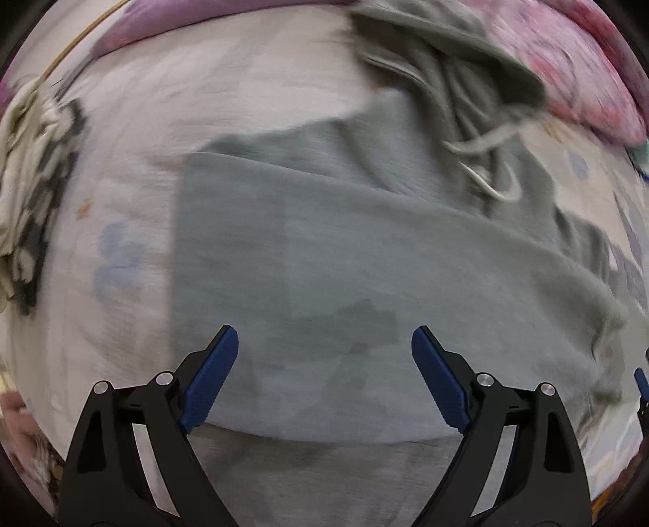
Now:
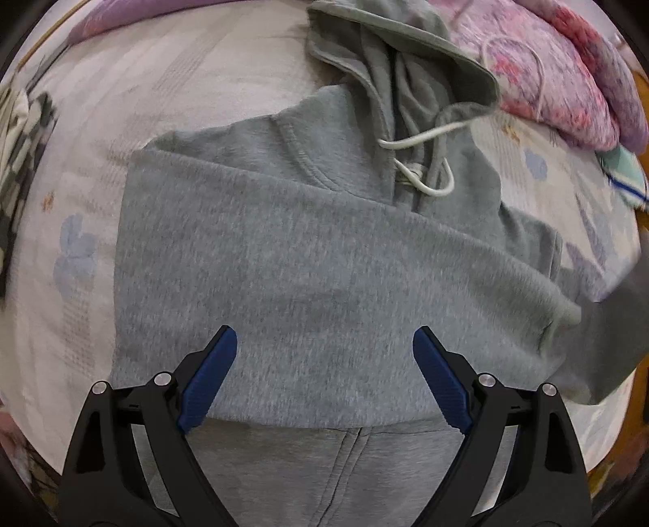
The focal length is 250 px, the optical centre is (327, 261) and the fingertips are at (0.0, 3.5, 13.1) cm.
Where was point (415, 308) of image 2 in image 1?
[488, 313]
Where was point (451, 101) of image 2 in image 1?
[499, 103]
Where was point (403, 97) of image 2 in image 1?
[459, 100]
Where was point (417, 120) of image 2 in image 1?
[475, 123]
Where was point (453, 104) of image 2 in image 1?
[502, 106]
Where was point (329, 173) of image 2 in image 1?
[401, 178]
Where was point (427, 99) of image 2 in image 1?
[481, 101]
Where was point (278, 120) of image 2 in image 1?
[345, 123]
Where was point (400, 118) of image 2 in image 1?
[457, 121]
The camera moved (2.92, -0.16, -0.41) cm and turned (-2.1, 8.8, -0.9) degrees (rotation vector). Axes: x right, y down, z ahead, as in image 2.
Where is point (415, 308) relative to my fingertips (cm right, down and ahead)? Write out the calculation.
Same point in image 1: (488, 313)
Lens distortion: too large to triangulate
Depth by eye ≈ 17.8 cm
Right of the camera ≈ 6.6 cm
Down from the camera ≈ 3.6 cm
From the fingertips = (right, down, depth) - fingertips = (6.6, 3.6, 17.8) - (0.0, 3.5, 13.1) = (6.6, 0.1, 4.7) cm
Between the fingers? no
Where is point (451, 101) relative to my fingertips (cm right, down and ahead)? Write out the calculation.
Same point in image 1: (499, 103)
Lens distortion: too large to triangulate
Depth by eye ≈ 19.2 cm
Right of the camera ≈ 12.6 cm
Down from the camera ≈ -16.2 cm
From the fingertips = (right, down, depth) - fingertips = (12.6, -16.2, 19.2) - (0.0, 3.5, 13.1) = (12.6, -19.7, 6.1) cm
Between the fingers? no
